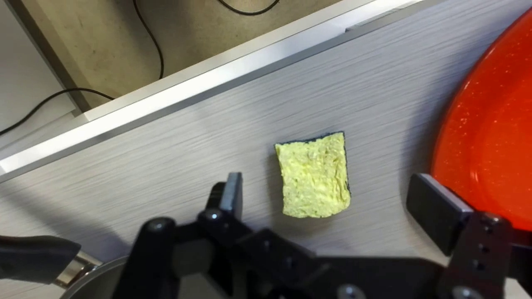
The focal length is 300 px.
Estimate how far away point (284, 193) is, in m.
0.235
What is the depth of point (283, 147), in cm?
22.9
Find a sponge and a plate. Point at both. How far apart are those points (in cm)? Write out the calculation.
Sponge: pixel (316, 179), depth ≈ 23.5 cm
Plate: pixel (498, 150), depth ≈ 23.6 cm
Difference in the image plane ≈ 14.3 cm
Depth difference = 23.6 − 23.5 = 0.1 cm
Total distance = √(difference in the image plane² + depth difference²) = √(14.3² + 0.1²) = 14.3 cm
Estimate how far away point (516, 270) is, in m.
0.115
